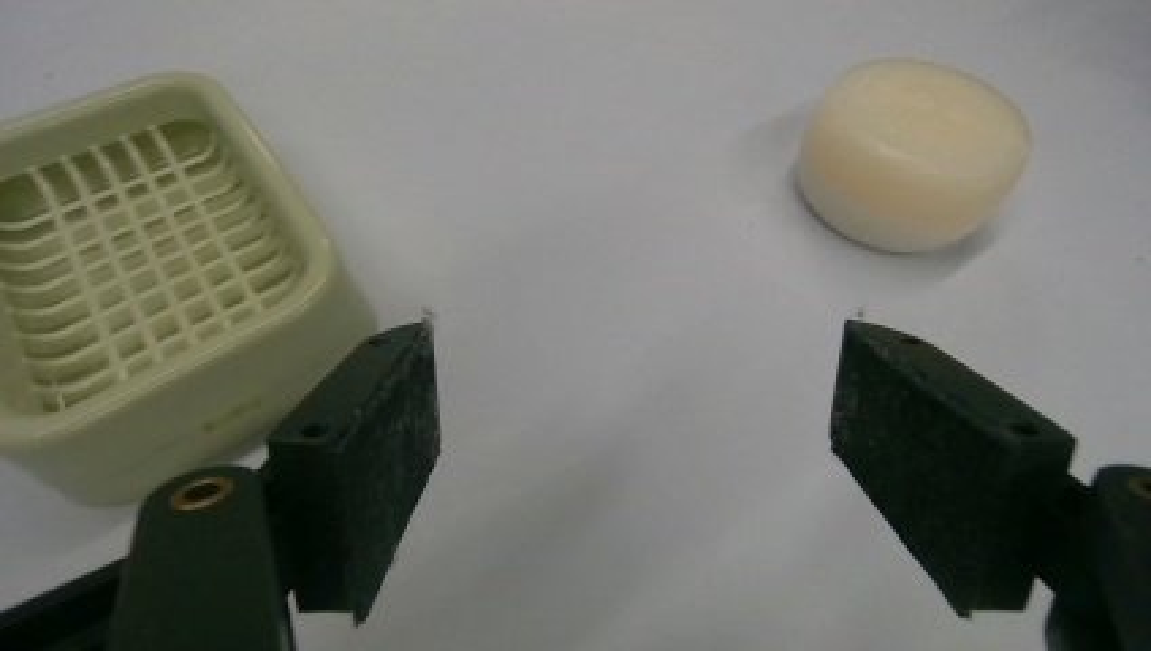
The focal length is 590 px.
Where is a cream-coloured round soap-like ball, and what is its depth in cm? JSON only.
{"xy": [916, 139], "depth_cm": 17.7}
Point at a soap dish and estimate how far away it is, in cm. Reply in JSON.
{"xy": [185, 310], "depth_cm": 15.7}
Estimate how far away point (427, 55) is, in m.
0.256
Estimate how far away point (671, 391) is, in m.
0.165
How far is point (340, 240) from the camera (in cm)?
19.5
